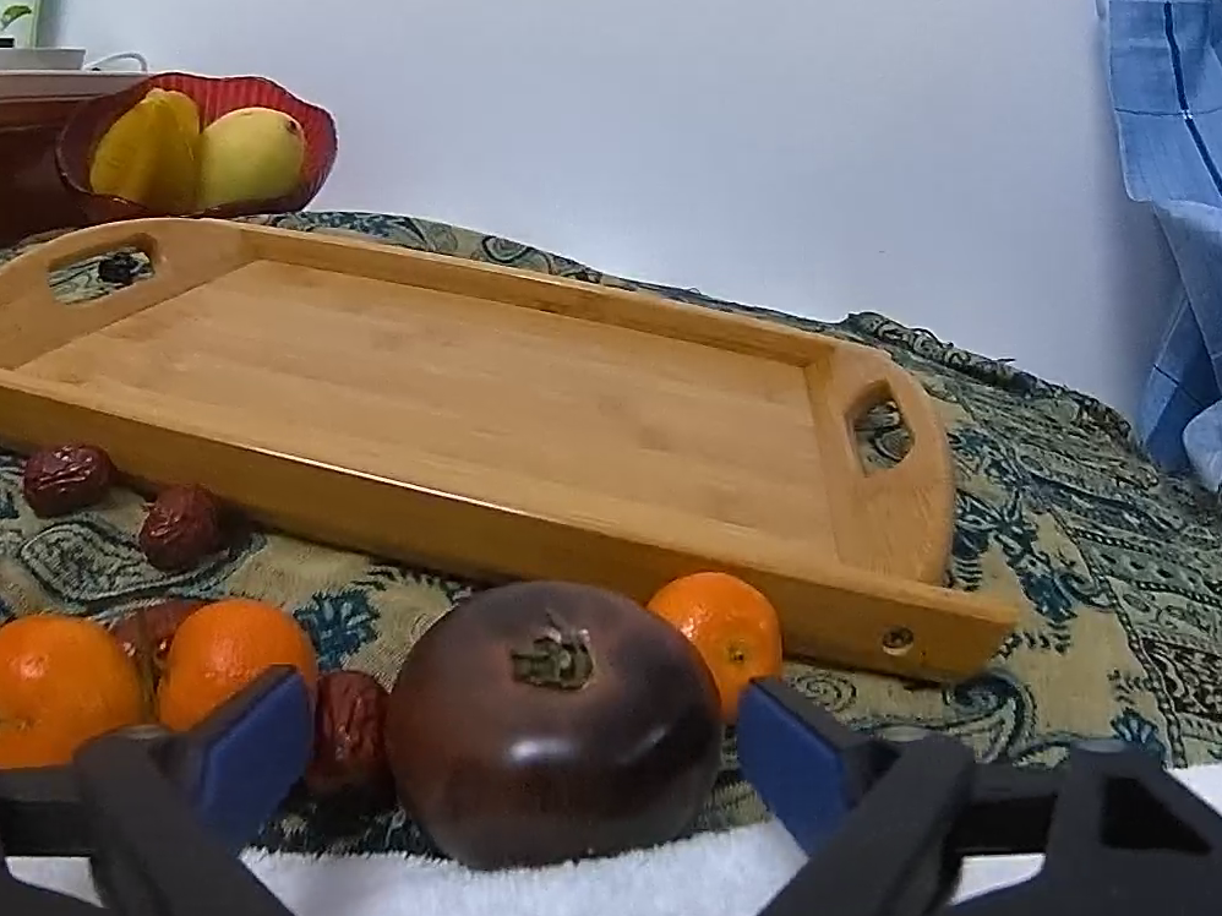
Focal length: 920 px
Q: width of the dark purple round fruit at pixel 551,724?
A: 6.2 centimetres
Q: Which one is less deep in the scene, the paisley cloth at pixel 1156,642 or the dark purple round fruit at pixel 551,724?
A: the dark purple round fruit
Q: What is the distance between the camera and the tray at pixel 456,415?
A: 32.4 centimetres
